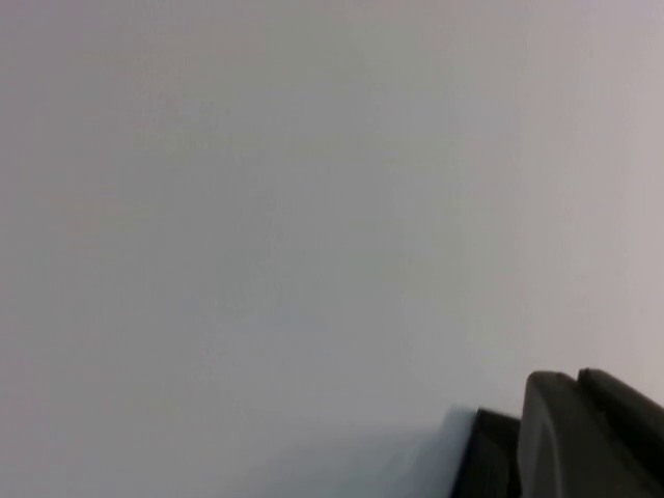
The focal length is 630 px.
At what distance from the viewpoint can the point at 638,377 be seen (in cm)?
67.5

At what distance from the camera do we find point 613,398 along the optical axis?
10.0cm

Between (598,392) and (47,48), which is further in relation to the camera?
(47,48)

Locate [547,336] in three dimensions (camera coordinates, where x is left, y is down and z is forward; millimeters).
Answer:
(-220, 83, 655)

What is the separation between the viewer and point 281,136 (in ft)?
1.97

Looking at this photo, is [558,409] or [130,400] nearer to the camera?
[558,409]

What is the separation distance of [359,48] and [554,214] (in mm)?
258

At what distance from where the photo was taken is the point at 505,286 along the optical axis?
2.114 feet

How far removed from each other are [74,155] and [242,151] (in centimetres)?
14.9

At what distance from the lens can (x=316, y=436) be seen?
626 mm

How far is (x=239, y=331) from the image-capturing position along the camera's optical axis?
1.986 ft

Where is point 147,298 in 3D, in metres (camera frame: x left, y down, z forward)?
(0.173, 0.039, 0.589)

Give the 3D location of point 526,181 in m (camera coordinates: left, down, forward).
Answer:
(-0.194, -0.076, 0.640)

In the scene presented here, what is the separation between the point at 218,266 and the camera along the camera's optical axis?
0.60 metres

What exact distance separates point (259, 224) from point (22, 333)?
9.21 inches

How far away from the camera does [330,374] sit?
0.62 m

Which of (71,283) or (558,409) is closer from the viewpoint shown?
(558,409)

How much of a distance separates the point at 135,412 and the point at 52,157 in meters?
0.24

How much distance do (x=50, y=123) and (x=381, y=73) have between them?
0.31 metres

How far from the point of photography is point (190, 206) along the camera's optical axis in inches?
23.23

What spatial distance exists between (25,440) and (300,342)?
0.868 feet
